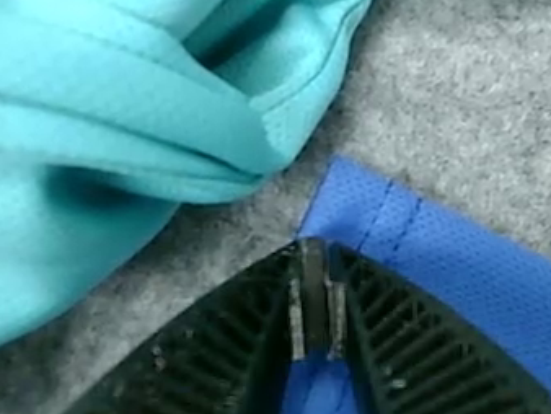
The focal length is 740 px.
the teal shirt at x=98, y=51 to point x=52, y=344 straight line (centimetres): 7.1
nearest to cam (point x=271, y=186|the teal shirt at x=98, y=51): teal shirt at x=98, y=51
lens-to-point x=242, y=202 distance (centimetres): 14.0
